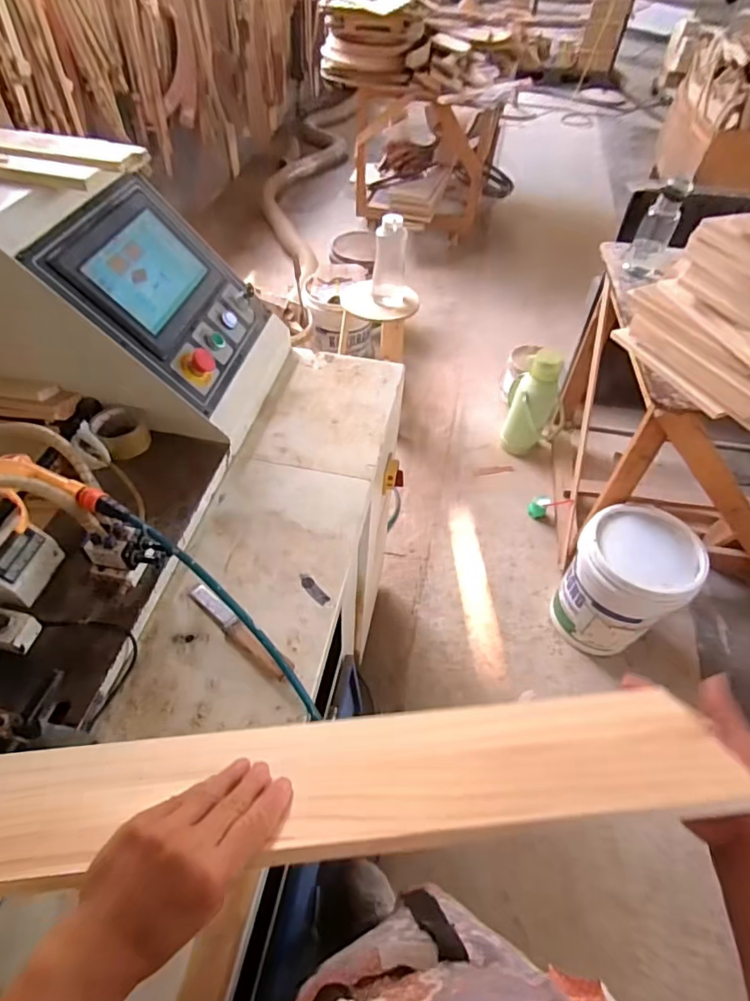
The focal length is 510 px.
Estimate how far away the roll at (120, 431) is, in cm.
84.7
